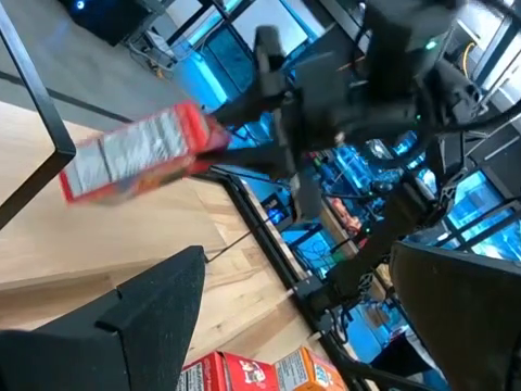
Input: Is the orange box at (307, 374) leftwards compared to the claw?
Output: No.
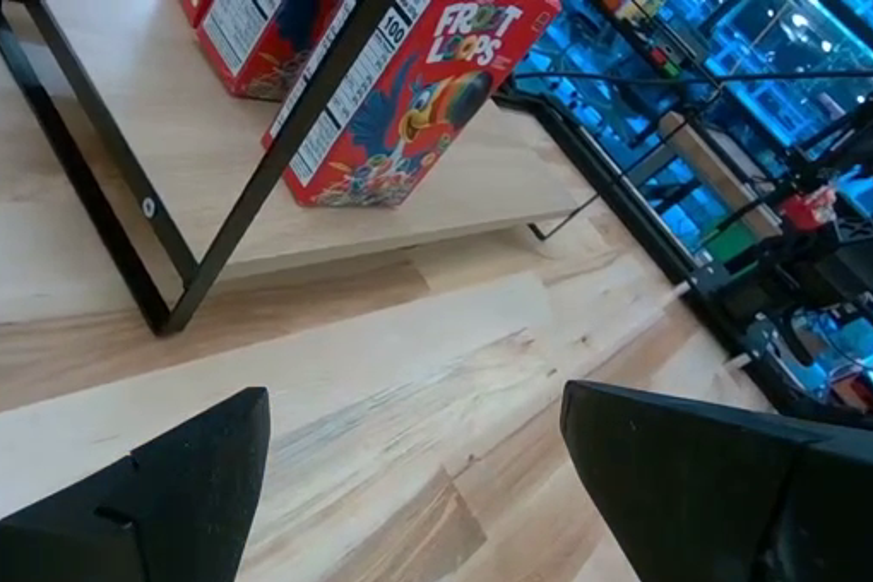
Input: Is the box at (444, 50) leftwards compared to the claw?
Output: No.
